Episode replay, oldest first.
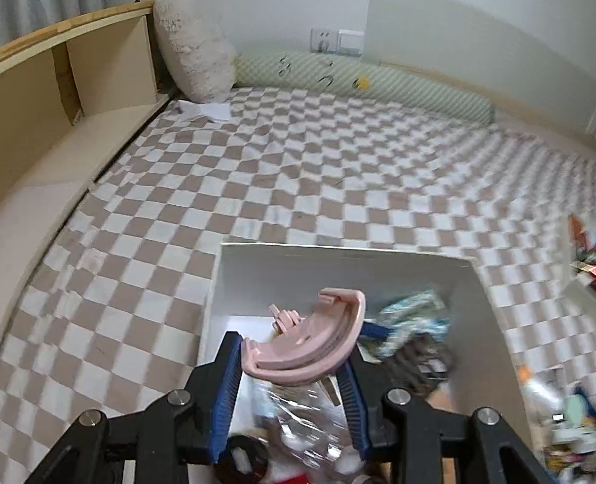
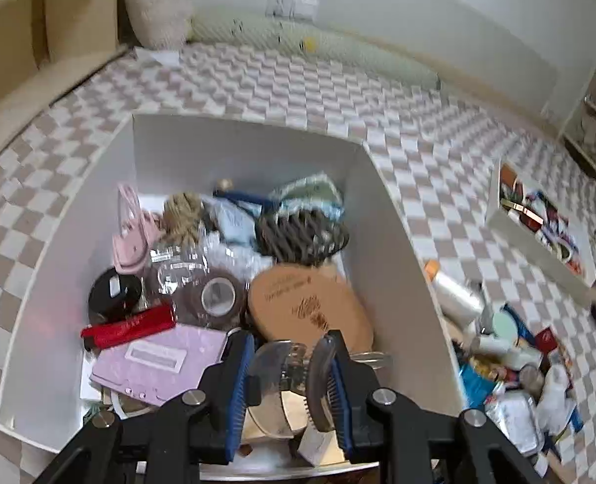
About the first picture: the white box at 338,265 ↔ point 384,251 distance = 4.5 cm
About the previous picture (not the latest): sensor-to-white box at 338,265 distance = 28.5 cm
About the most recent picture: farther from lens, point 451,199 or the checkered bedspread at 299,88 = the checkered bedspread at 299,88
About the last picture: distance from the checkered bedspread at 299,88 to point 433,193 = 40.8 cm
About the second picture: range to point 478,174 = 59.3 cm
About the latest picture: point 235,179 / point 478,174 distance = 55.0 cm
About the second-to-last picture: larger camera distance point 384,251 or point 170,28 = point 170,28
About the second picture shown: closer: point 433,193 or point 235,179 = point 235,179
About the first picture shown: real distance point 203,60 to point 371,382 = 75.8 cm
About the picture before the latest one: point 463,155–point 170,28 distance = 76.3 cm
